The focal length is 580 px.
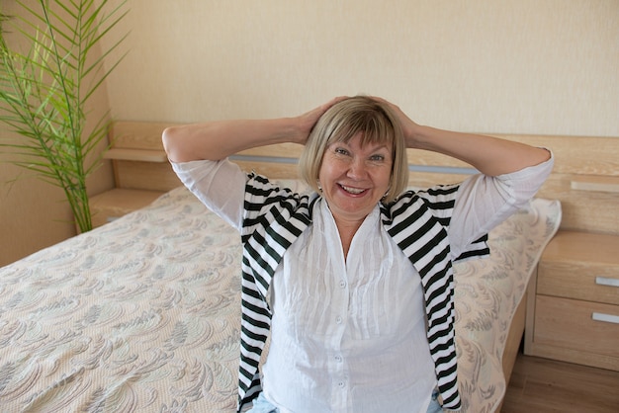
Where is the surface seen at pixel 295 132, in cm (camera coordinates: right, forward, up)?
(-3, 127, 16)

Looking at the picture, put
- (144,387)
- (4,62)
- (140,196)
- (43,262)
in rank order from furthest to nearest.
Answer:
(140,196), (4,62), (43,262), (144,387)

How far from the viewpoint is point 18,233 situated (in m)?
3.00

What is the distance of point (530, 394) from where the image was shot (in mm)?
2203

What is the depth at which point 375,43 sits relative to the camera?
2.76m

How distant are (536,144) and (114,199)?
227cm

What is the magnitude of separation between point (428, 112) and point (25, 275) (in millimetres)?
1855

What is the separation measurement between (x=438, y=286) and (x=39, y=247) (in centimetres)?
261

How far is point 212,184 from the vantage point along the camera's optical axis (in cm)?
125

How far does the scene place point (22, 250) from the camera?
3043 mm

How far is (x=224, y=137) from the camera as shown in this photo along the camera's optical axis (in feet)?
4.13

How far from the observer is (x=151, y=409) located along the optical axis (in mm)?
1368

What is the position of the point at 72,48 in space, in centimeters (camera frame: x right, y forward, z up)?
(-128, 315, 85)

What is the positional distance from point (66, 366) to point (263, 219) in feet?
2.37

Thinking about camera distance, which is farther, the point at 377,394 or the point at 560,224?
the point at 560,224

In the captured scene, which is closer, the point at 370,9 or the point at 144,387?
the point at 144,387

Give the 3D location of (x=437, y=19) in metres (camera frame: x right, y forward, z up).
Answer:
(0.58, 2.61, 0.84)

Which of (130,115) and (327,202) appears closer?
(327,202)

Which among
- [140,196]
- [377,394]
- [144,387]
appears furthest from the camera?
[140,196]

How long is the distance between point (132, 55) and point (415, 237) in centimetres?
260

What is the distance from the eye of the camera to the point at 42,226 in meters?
3.15

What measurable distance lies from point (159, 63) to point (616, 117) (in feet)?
7.59

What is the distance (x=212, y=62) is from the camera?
3123 millimetres
